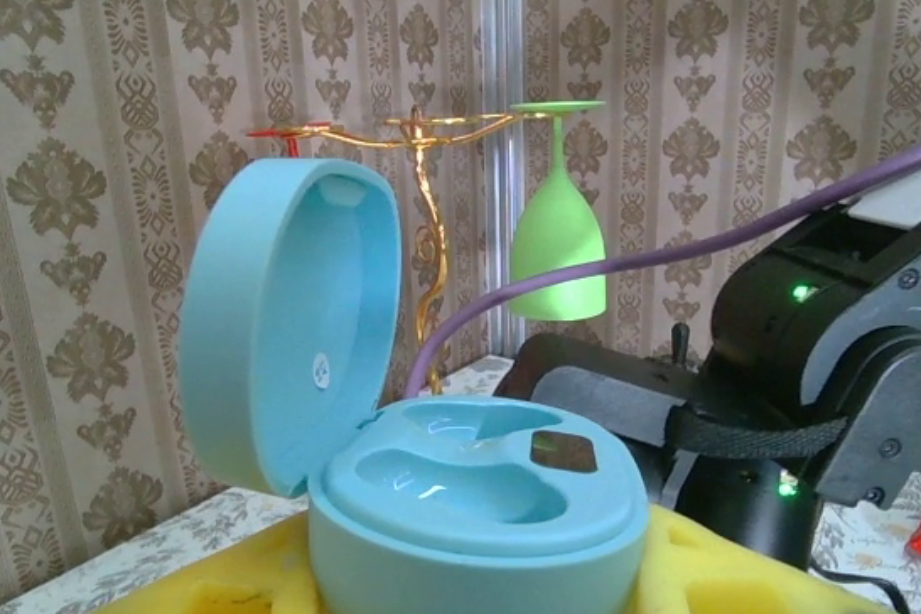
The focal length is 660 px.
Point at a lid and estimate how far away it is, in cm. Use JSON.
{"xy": [294, 277], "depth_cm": 8.4}
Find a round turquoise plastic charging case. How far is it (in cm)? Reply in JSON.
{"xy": [478, 522], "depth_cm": 6.3}
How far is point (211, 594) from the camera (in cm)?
6.8
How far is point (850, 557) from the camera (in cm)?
50.2
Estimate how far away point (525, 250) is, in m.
0.531
